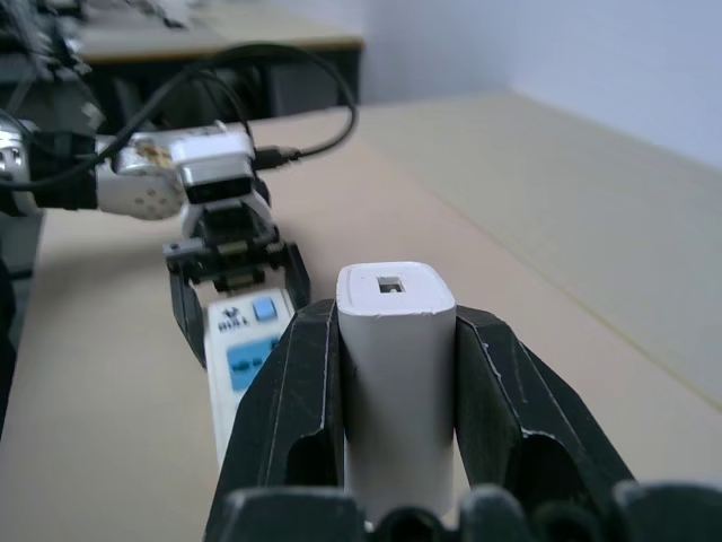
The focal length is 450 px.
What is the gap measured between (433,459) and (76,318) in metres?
0.335

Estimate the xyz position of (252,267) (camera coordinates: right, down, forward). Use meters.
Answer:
(-0.071, -0.002, 0.309)

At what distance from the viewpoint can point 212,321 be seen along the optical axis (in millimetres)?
270

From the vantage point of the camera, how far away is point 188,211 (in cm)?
29.7

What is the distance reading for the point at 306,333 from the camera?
0.077m

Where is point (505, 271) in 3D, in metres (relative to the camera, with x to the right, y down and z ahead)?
(0.128, 0.002, 0.378)

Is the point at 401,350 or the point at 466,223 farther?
the point at 466,223

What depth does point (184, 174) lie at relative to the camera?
0.261 m

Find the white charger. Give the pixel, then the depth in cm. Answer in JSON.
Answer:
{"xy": [395, 374], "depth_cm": 7.8}

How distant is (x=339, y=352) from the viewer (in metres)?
0.080

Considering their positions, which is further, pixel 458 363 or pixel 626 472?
pixel 458 363

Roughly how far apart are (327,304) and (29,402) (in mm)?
277

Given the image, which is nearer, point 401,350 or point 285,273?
point 401,350

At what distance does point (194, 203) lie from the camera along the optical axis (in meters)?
0.281

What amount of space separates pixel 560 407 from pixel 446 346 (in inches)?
0.88

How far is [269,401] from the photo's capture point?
0.205 ft

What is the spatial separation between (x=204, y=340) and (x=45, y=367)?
0.126 m

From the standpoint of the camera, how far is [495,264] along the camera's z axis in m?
0.386
